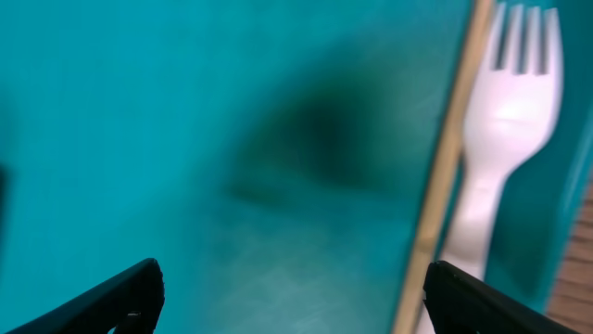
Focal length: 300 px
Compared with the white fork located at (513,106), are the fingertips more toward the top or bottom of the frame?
bottom
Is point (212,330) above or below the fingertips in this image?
below
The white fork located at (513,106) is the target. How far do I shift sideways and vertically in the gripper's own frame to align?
right by 73 millimetres; up by 48 millimetres
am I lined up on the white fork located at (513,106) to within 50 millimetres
nope
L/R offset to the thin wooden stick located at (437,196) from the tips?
right by 54 millimetres
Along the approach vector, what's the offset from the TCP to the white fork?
27 millimetres
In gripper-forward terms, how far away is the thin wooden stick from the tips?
26 millimetres
